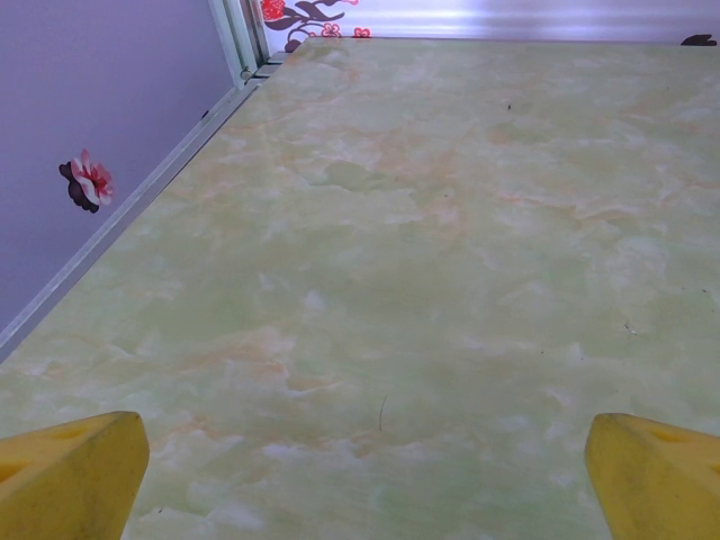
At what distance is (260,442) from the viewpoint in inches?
6.60

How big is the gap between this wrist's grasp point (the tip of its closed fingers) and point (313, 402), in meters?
0.087

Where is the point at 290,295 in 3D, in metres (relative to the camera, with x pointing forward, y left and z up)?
(0.216, 0.034, -0.012)

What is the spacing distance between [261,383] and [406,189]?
14.1cm

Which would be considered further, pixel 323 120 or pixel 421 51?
pixel 421 51

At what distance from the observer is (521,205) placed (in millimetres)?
243

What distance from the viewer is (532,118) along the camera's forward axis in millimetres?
303

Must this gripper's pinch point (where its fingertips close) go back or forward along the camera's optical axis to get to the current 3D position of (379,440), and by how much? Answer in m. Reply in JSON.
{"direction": "forward", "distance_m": 0.069}

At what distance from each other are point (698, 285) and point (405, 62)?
0.286 meters

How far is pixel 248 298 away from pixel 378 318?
0.066m

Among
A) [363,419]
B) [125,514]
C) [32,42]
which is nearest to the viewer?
[125,514]

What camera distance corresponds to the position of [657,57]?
34.3 cm

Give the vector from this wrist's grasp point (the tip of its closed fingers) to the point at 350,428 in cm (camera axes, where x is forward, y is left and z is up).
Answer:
(7.3, 0.5, -3.0)

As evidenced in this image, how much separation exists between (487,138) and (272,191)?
144 mm

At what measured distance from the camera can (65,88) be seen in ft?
0.971

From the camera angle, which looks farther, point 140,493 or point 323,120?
point 323,120

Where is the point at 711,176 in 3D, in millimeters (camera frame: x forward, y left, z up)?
(244, -196, 52)

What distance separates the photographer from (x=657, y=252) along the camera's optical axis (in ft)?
0.693

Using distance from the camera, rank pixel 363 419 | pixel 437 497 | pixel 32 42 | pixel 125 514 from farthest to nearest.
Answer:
pixel 32 42
pixel 363 419
pixel 437 497
pixel 125 514

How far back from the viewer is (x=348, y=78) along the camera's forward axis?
0.373 m

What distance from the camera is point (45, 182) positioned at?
0.958 feet

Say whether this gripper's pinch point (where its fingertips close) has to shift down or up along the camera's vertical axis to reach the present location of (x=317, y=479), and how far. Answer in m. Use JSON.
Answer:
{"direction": "down", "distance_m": 0.045}

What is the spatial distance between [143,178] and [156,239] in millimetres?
146

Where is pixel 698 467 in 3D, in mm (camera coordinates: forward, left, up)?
(67, -52, -30)

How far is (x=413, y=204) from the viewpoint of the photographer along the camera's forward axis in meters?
0.253

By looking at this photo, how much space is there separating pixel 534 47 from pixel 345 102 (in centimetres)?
17.6

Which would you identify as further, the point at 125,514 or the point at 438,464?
the point at 438,464
